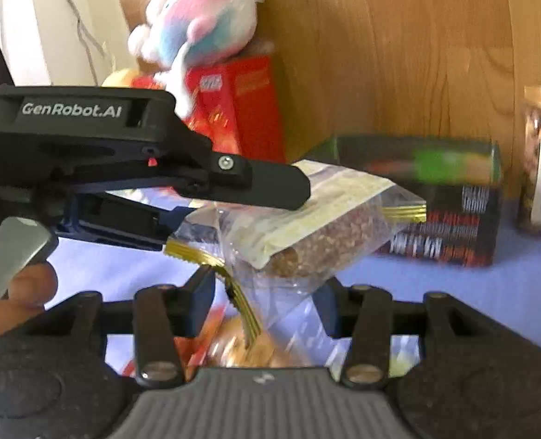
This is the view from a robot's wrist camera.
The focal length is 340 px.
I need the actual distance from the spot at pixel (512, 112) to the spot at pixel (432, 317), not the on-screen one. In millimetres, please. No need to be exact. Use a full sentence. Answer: A string stretched from the spot at pixel (512, 112) to the spot at pixel (432, 317) would measure 378 mm.
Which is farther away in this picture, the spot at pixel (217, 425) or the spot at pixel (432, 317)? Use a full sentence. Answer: Comparing the spot at pixel (217, 425) with the spot at pixel (432, 317), the object at greater depth is the spot at pixel (432, 317).
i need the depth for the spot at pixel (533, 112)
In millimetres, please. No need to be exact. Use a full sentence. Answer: Seen from the camera, the spot at pixel (533, 112) lies at a depth of 255 mm.
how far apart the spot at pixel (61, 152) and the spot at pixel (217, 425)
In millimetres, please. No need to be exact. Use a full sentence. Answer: The 3D distance between the spot at pixel (61, 152) and the spot at pixel (217, 425) comes to 95 mm.
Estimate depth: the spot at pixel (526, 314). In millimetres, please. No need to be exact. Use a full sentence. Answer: The camera is separated from the spot at pixel (526, 314) by 204 mm.
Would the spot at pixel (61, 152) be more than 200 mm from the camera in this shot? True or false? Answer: False
